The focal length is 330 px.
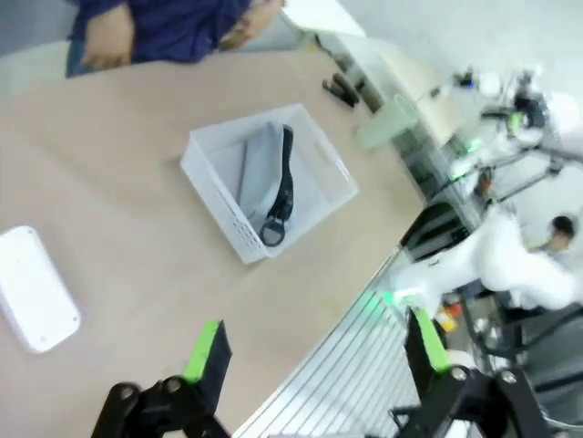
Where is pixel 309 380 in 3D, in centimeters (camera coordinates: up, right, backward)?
(-31.5, 2.4, -67.0)

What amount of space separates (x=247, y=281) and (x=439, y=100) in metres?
2.49

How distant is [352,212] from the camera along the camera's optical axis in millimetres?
765

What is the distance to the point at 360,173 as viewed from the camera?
0.84 metres

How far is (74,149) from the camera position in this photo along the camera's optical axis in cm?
39.2

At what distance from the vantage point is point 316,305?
590 millimetres

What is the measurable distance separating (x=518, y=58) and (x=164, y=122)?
3.73 m

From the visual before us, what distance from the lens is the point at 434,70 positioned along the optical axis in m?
3.12

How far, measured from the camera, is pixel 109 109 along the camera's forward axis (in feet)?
1.48

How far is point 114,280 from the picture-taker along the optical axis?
37.9 centimetres

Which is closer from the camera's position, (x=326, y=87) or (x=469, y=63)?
(x=326, y=87)

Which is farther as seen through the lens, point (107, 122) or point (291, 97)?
point (291, 97)

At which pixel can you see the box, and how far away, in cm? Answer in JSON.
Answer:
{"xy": [32, 290], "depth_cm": 26.7}

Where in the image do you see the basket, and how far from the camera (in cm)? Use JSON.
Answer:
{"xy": [214, 195], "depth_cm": 48.7}

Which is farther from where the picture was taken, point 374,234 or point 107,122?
point 374,234

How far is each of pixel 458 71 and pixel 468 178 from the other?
1869 mm

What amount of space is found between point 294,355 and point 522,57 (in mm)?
3778

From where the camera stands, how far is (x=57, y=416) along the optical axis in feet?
0.87

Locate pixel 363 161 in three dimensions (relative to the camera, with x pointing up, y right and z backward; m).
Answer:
(0.207, 0.179, -0.880)
